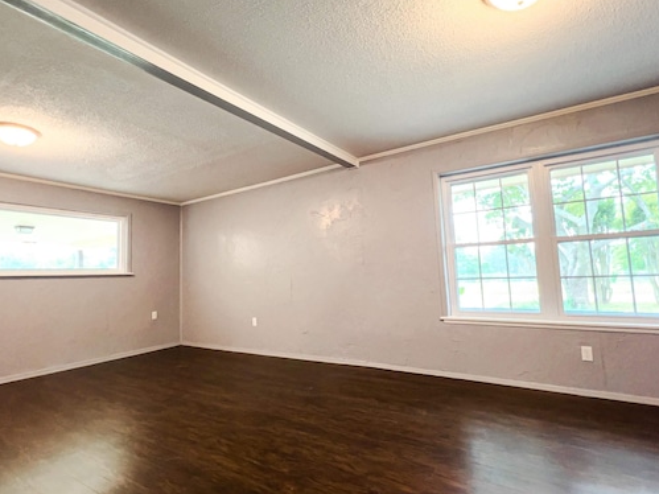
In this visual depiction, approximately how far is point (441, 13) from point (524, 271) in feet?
7.95

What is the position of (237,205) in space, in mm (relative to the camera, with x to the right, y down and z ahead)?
(-1445, -653, 5348)

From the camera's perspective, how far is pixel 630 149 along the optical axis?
288 centimetres

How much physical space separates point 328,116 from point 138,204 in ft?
12.8

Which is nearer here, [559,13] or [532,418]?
[559,13]

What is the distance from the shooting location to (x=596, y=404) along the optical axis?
2.70 meters

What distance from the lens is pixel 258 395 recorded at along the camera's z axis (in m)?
3.21

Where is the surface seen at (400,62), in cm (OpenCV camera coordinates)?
(47, -122, 226)

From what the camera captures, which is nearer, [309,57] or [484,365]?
[309,57]

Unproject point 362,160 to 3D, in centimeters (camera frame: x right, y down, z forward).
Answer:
(40, -105, 415)

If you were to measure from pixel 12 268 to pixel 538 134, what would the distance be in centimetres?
597

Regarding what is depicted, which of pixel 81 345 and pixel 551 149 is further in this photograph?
pixel 81 345

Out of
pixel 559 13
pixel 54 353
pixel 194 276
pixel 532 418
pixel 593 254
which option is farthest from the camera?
pixel 194 276

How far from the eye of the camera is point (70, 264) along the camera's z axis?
4.67 metres

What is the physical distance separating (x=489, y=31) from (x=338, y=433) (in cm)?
270

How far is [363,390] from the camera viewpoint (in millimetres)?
3227

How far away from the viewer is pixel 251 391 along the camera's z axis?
3323 mm

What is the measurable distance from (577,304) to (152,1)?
12.3ft

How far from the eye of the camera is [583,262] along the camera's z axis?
9.95 ft

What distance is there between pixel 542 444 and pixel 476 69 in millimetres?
2469

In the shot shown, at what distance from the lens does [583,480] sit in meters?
1.77

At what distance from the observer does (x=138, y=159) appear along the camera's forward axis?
375 centimetres

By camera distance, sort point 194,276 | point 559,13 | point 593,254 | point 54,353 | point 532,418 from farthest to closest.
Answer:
point 194,276, point 54,353, point 593,254, point 532,418, point 559,13
